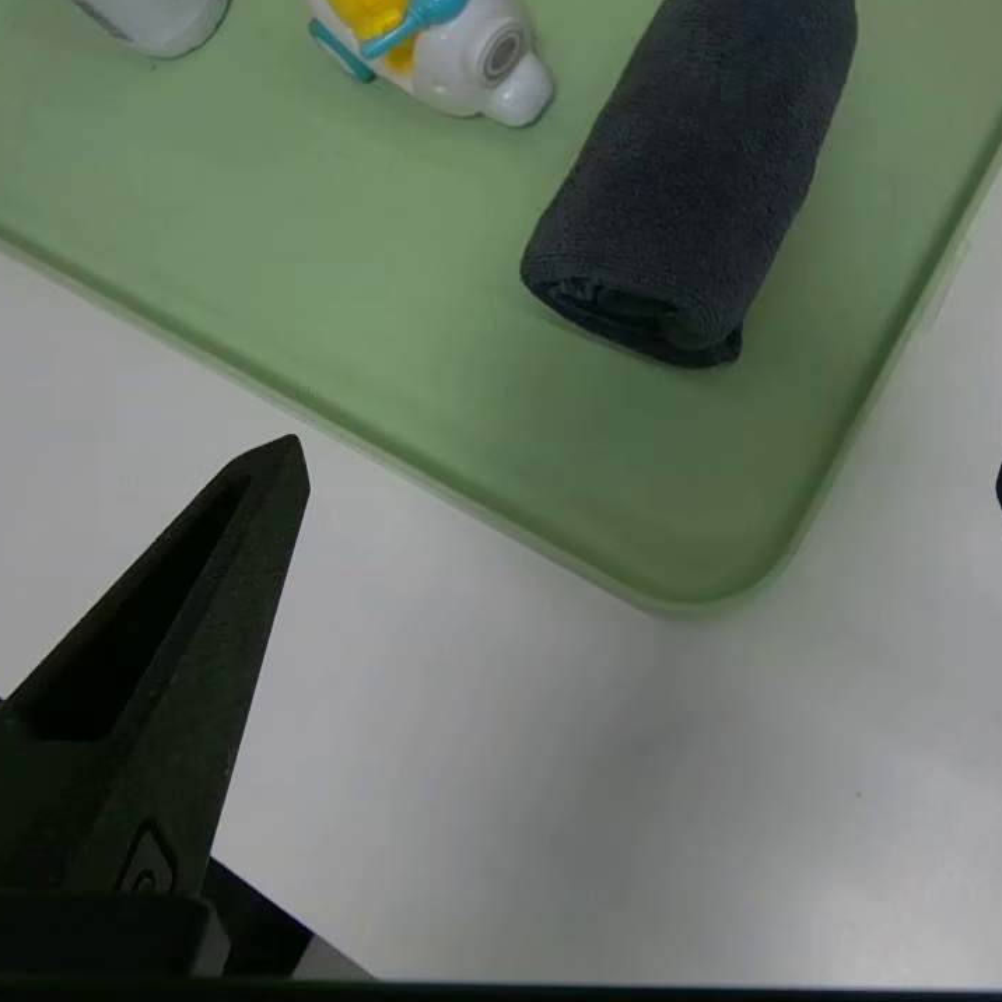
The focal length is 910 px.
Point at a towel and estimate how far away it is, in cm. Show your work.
Pixel: (666, 220)
Opposite edges: (601, 112), (804, 197)
Span in the image = sqrt((804 - 601)^2 + (197 - 112)^2) = 220 px
Physical span: about 6.1 cm
Distance = focal length * physical span / span in the image = 910 * 6.1 / 220 = 25.2 cm
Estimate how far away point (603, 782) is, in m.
0.273
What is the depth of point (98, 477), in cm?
32.4
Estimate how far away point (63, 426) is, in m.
0.330
